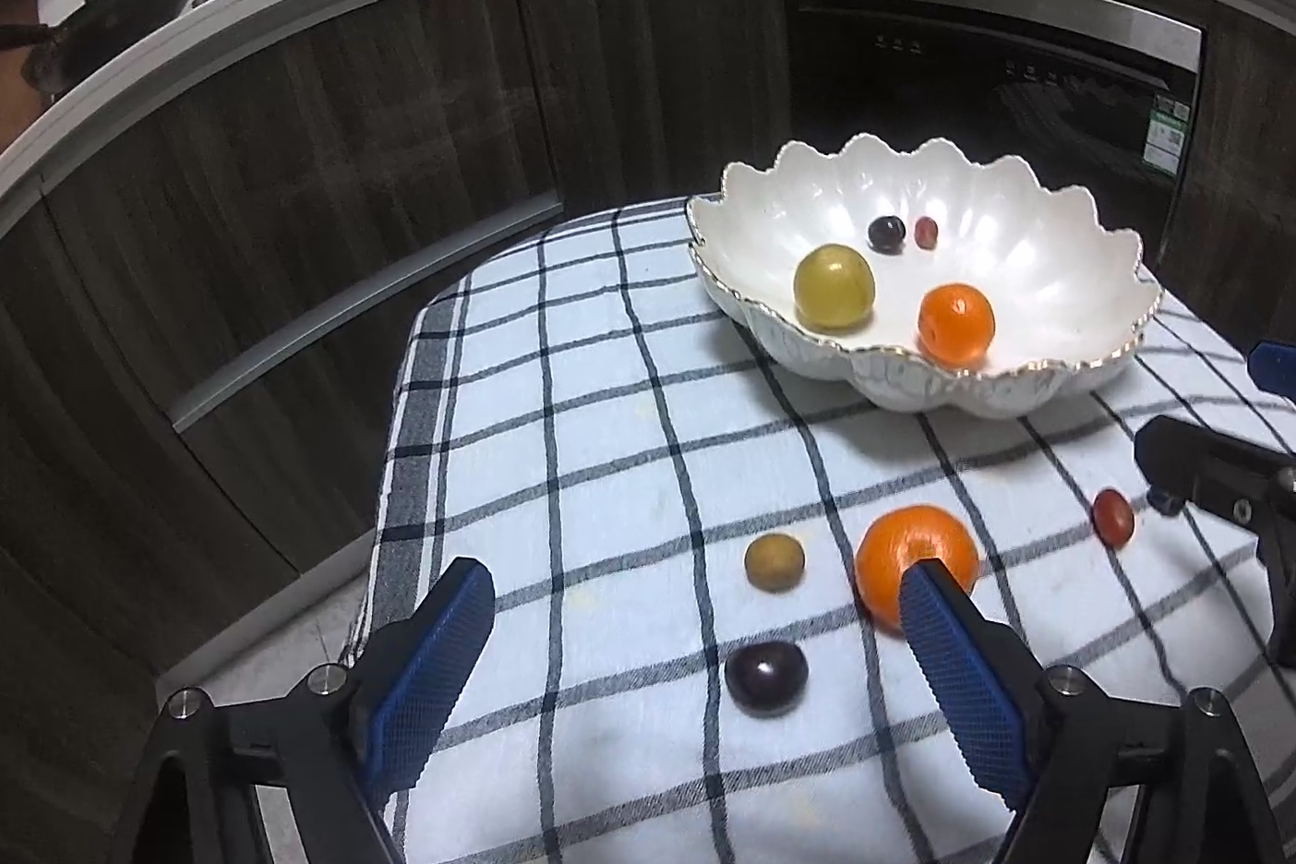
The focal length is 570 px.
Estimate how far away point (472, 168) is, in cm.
60.2
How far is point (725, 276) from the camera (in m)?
0.314
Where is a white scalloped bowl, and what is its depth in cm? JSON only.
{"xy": [1074, 296], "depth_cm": 30.8}
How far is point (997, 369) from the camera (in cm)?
28.7
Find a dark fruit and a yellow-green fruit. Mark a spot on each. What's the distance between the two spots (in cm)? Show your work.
Dark fruit: pixel (766, 676), depth ≈ 17.2 cm
Yellow-green fruit: pixel (833, 280), depth ≈ 30.2 cm
Offset in the image plane ≈ 16.8 cm
Depth offset = 30.2 − 17.2 = 13.0 cm
Total distance = √(offset in the image plane² + depth offset²) = √(16.8² + 13.0²) = 21.2 cm
